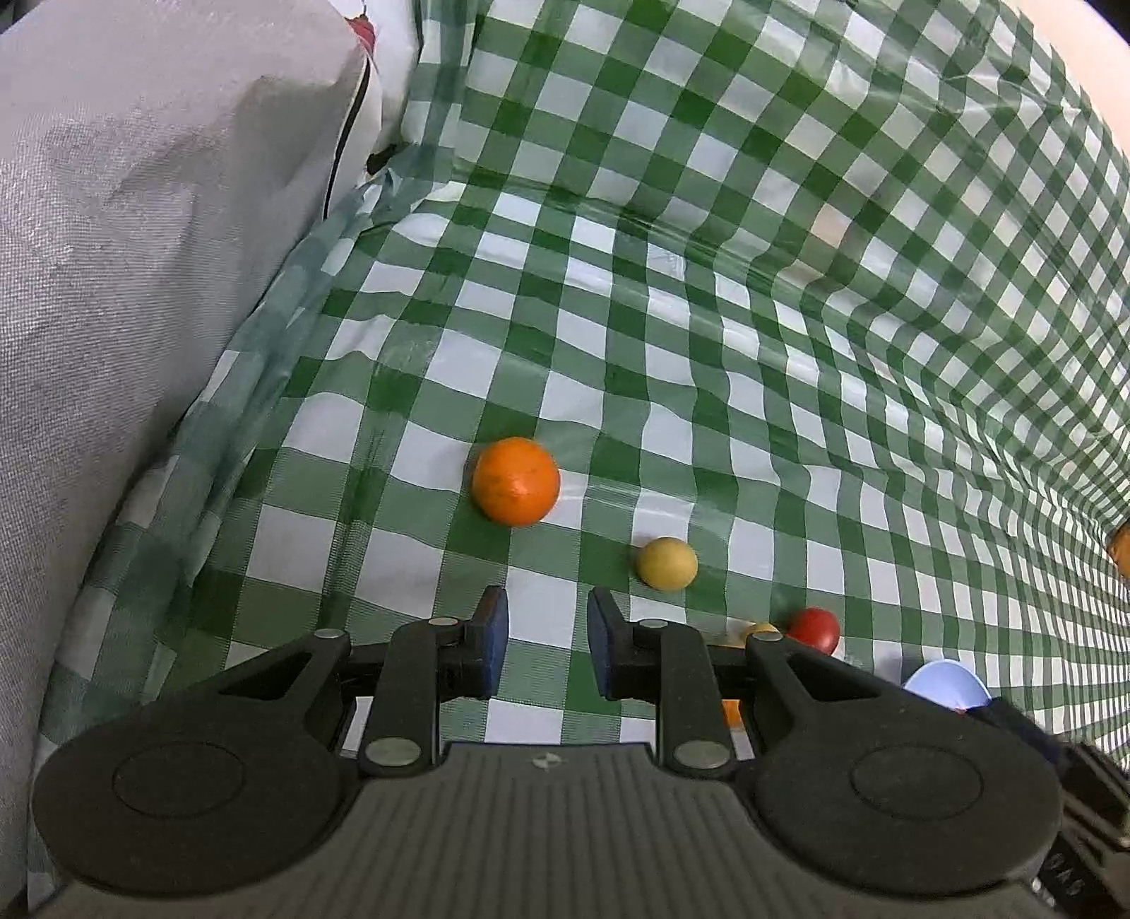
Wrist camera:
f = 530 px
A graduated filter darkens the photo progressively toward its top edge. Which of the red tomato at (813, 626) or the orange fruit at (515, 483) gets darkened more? The orange fruit
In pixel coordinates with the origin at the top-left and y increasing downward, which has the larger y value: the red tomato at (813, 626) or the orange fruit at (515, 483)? The red tomato
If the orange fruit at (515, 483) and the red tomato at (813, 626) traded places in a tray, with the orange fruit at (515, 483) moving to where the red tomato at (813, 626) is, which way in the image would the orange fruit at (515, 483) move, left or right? Right
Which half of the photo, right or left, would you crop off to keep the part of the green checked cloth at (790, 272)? Left
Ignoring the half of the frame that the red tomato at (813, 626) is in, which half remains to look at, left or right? Left
